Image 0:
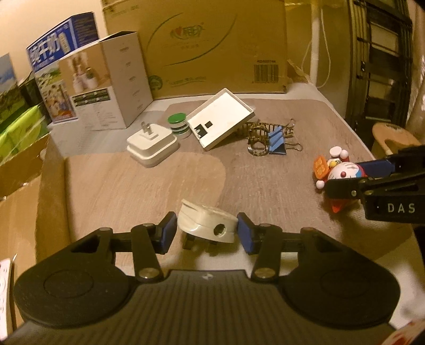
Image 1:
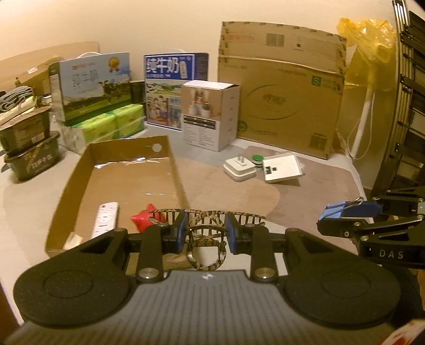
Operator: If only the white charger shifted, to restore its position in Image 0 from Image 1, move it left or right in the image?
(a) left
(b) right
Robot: a
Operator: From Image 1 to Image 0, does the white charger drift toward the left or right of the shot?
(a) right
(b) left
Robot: b
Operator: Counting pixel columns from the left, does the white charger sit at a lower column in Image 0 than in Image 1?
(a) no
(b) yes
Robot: b
